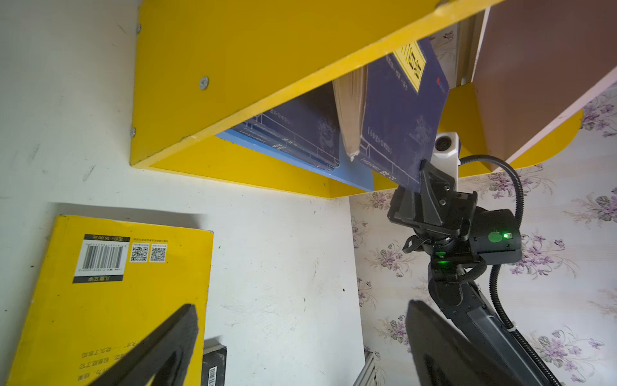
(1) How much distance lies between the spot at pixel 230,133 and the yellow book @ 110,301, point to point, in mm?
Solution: 185
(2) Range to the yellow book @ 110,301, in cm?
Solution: 20.2
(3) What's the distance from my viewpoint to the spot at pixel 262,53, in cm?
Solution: 14.5
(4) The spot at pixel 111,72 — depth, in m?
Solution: 0.243
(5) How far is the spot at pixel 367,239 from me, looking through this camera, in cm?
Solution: 87.0
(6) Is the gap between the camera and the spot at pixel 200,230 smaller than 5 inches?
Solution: Nope.
